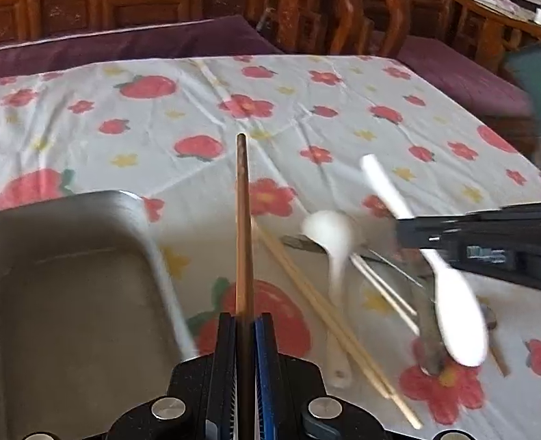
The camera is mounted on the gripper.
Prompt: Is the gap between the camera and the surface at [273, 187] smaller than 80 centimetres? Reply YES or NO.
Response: YES

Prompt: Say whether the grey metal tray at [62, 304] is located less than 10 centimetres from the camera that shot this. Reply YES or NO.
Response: NO

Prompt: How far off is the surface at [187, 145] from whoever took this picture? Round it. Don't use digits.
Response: forty-two centimetres

